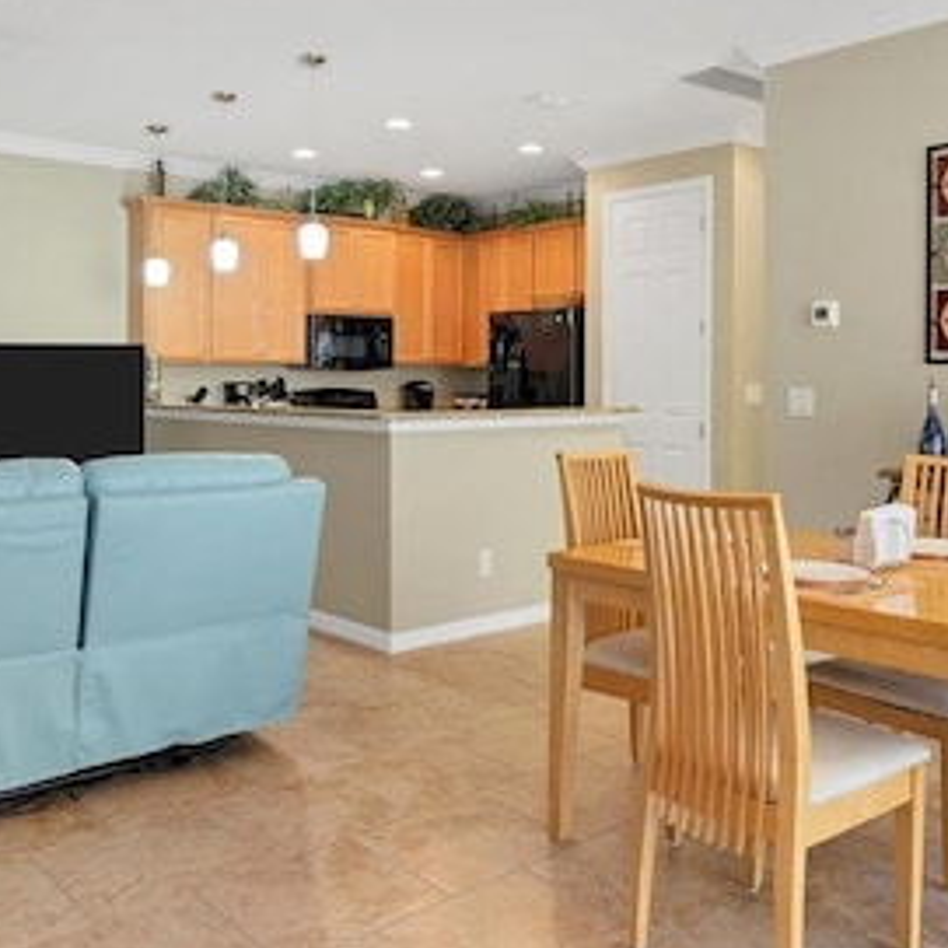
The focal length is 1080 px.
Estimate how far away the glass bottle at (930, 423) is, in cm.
385.9
